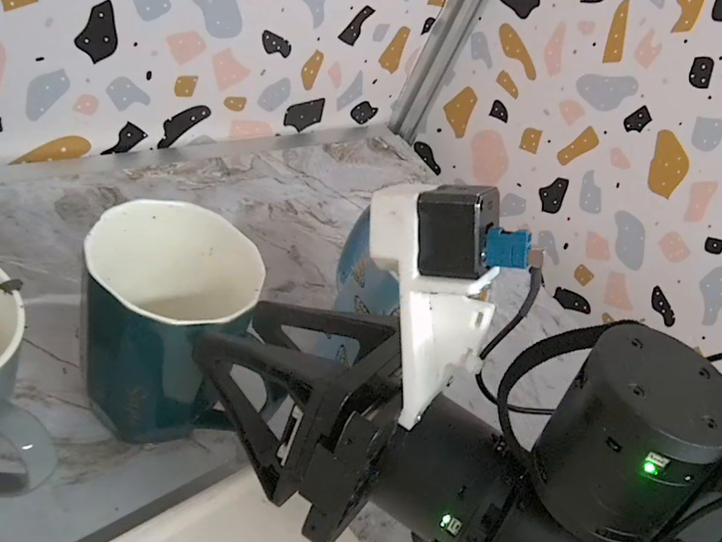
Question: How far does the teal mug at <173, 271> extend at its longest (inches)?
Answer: 4.8 in

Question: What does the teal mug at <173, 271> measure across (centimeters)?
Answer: 7.8 cm

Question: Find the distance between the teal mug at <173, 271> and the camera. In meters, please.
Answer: 0.362 m

